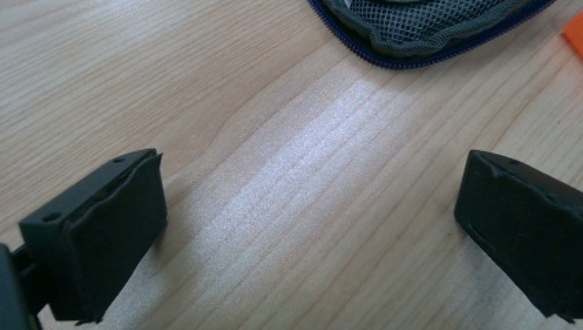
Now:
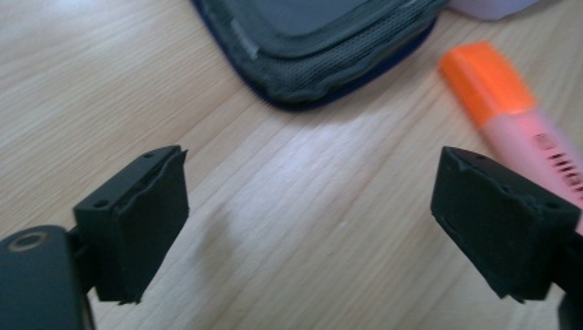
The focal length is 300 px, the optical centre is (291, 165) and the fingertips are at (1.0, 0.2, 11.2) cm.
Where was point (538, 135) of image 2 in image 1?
out of view
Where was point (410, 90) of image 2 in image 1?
[529, 55]
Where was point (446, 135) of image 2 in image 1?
[576, 108]
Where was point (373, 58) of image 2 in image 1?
[507, 7]
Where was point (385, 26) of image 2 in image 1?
out of view
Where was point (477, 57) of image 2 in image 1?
out of view
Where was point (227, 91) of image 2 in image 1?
[315, 41]
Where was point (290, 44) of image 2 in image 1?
out of view
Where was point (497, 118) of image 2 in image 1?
out of view
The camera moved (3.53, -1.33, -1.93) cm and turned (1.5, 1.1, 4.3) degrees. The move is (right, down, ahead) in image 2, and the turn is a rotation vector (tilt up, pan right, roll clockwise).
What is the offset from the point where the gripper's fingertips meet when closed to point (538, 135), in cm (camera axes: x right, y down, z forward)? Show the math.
Same point in image 1: out of view, so can't triangulate
Estimated depth ≈ 12.0 cm
Right of the camera = (x − centre x) × depth ÷ focal length = (538 − 291) × 12.0 ÷ 300 = 9.9 cm
Down from the camera = (y − centre y) × depth ÷ focal length = (135 − 165) × 12.0 ÷ 300 = -1.2 cm
Offset = (right, down, depth) − fingertips = (9.9, -1.2, 12.0) − (1.0, 0.2, 11.2) = (8.9, -1.4, 0.8) cm
Is that point where the fingertips would close? no
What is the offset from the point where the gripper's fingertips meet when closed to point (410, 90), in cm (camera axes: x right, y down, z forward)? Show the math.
Same point in image 1: (529, 55)
Lens distortion: small
With the camera's turn undone = (529, 55) rotated by (-1.5, -1.1, -4.3) degrees = (509, 49)
Disparity in x = 509 − 410 = 99 px
Pixels from centre = 509 − 291 = 218 px
Depth = (focal length × move right − pixels from centre × move ahead) ÷ disparity = (300 × 3.53 − 218 × (-1.93)) ÷ 99 = (1059 − (-420.74)) ÷ 99 = 1479.74 ÷ 99 = 14.9 cm
Right of the camera = (x − centre x) × depth ÷ focal length = (410 − 291) × 14.9 ÷ 300 = 5.9 cm
Down from the camera = (y − centre y) × depth ÷ focal length = (90 − 165) × 14.9 ÷ 300 = -3.7 cm
Offset = (right, down, depth) − fingertips = (5.9, -3.7, 14.9) − (1.0, 0.2, 11.2) = (4.9, -3.9, 3.7) cm
Is that point where the fingertips would close? no
